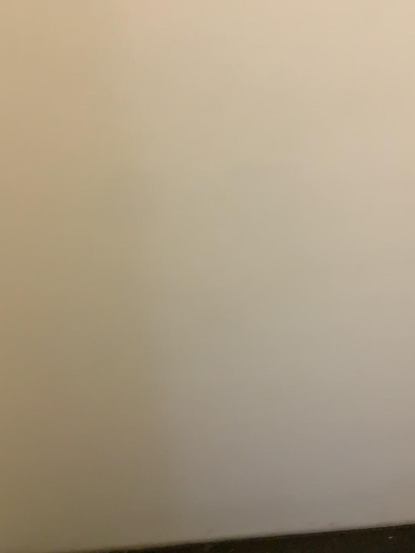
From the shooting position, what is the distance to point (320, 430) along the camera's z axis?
4.19ft

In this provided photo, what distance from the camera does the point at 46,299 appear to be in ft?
3.29

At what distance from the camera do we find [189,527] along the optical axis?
149cm

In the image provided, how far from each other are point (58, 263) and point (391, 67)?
545mm

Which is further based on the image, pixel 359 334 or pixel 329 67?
pixel 359 334

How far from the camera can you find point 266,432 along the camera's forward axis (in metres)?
1.27

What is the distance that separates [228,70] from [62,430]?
77 cm

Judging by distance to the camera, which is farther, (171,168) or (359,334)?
(359,334)

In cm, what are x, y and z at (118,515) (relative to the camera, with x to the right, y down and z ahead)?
(-20, 54, 144)

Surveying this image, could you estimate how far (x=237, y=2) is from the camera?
0.72 metres

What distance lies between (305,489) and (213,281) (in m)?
0.66

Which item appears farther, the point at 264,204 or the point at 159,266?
the point at 159,266

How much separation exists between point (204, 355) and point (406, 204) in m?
0.43

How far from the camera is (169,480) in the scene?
4.46 feet

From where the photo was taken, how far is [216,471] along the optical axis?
53.1 inches

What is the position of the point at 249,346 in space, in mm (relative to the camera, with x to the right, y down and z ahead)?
(73, 122, 1103)

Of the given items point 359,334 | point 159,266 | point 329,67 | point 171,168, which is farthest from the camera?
point 359,334

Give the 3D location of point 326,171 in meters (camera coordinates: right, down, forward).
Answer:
(0.17, -0.15, 0.88)

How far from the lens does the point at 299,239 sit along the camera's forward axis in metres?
0.96

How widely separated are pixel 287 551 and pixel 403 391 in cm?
55

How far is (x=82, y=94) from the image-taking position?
78 centimetres

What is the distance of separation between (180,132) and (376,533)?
1.15 metres

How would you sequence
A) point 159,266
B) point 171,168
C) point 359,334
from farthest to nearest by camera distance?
point 359,334
point 159,266
point 171,168
